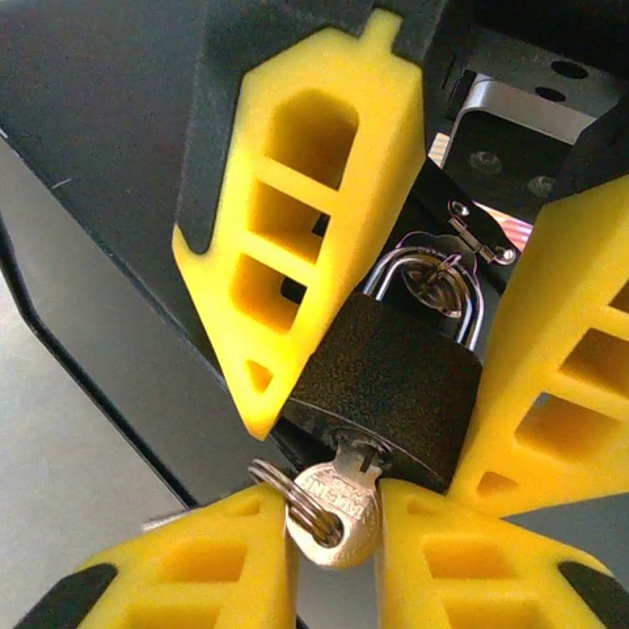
Input: what's the side-to-side gap from the fingers to the padlock
Output: About 8 millimeters to the right, I think.
Input: The silver key: how far above or below the gripper axis, as the wrist camera sees it?
Output: A correction of 11 millimeters up.
Input: What lateral offset separates the silver key from the gripper's fingertips?
Output: Just about 1 millimeter to the right.
